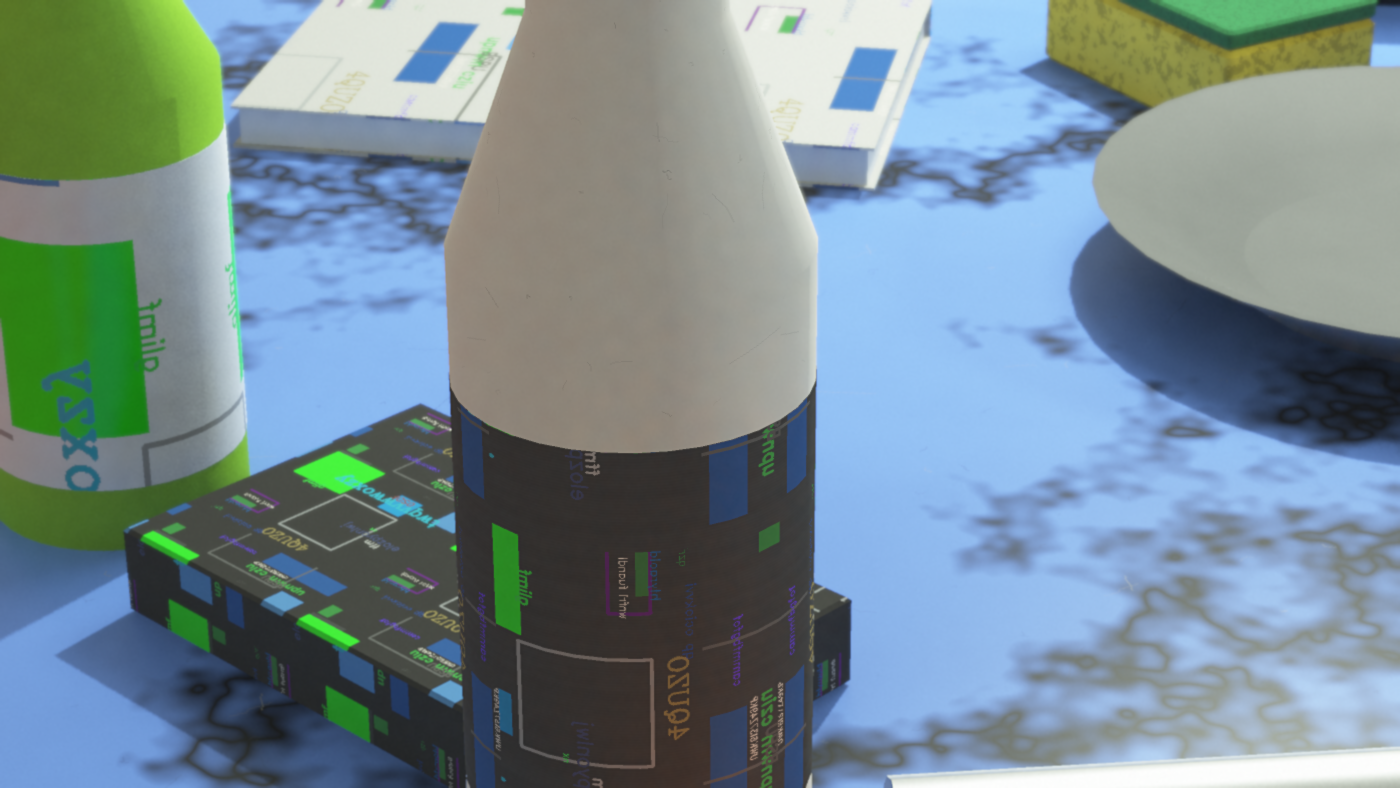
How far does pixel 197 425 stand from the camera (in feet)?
2.35

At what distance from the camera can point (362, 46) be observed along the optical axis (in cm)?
97.2

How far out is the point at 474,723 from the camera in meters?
0.55

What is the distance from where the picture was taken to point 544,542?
51.7 centimetres

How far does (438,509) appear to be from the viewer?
2.271ft

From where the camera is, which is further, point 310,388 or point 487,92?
point 487,92

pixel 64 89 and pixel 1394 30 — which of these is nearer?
pixel 64 89

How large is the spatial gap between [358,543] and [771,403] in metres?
0.19

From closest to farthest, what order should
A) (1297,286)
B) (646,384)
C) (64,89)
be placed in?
1. (646,384)
2. (64,89)
3. (1297,286)

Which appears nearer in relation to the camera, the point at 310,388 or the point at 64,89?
the point at 64,89

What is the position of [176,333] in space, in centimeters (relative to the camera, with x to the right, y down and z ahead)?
(-11.3, -1.3, 70.3)

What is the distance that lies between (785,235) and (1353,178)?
0.42 metres

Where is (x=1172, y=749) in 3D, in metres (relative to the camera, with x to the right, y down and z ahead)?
(0.093, 0.070, 0.643)

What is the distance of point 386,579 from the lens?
0.67m

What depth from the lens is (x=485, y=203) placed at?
507mm

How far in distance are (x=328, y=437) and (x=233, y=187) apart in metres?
0.16

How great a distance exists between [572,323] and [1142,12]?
0.49m

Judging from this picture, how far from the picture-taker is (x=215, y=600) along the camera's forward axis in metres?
0.67

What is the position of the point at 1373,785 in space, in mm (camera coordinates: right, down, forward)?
(121, 70, 585)

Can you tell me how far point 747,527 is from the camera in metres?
0.52

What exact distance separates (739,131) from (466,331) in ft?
0.18

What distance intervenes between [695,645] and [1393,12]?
22.77 inches

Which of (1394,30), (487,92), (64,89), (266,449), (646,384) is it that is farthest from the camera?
(1394,30)
